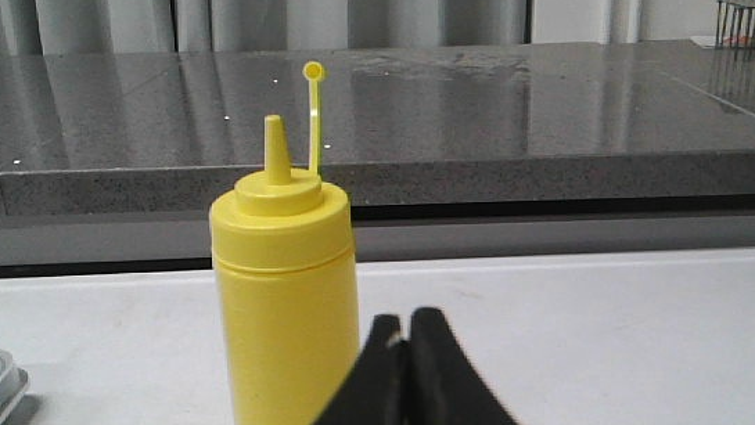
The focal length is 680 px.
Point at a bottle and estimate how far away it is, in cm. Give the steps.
Location: (284, 332)
Endpoints: (217, 283), (353, 266)
Size in pixels = √((353 − 217)² + (283 − 266)²) = 137 px
Real size ≈ 5.9 cm
Distance = focal length × real size ÷ size in pixels = 680 × 5.9 ÷ 137 = 29.3 cm
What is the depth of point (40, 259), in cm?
60.1
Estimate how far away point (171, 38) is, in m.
1.17
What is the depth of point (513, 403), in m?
0.43
